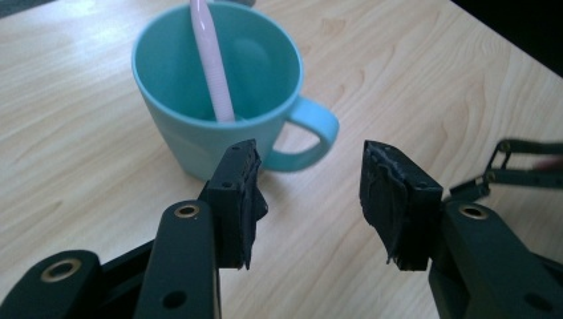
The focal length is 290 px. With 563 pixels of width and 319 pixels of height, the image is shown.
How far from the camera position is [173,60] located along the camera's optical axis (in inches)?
7.17

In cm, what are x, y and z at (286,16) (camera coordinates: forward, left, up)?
(32.7, -0.7, 16.2)

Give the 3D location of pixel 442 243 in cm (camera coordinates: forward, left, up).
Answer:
(7.2, -4.1, -2.1)

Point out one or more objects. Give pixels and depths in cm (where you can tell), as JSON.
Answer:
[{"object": "mug", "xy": [199, 93], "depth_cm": 21.8}, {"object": "handle", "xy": [312, 133]}]

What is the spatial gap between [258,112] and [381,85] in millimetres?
151

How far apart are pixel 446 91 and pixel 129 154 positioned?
0.33m

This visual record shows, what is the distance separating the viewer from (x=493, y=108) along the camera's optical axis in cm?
31.7

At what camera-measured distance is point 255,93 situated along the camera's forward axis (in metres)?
0.22

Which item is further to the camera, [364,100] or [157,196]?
[364,100]

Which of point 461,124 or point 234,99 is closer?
point 234,99

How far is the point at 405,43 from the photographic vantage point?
0.34 metres

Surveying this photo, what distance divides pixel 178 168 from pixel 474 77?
34.2 cm

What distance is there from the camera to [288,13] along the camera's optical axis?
330 mm

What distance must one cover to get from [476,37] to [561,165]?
0.27 metres

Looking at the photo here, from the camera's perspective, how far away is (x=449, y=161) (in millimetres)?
275

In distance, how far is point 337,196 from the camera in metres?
0.24

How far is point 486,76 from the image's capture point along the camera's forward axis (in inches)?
13.39

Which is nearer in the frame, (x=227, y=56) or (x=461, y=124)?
(x=227, y=56)
